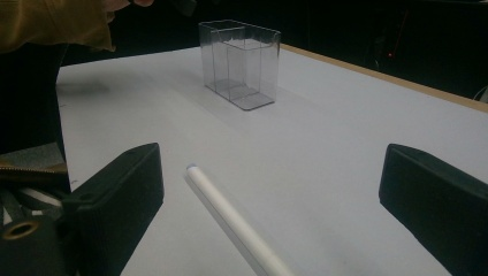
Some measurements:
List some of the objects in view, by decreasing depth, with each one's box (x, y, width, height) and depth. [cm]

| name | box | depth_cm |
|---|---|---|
| clear plastic container | [199, 21, 82, 89] | 32.1 |
| white cylindrical stick | [186, 164, 109, 112] | 16.6 |

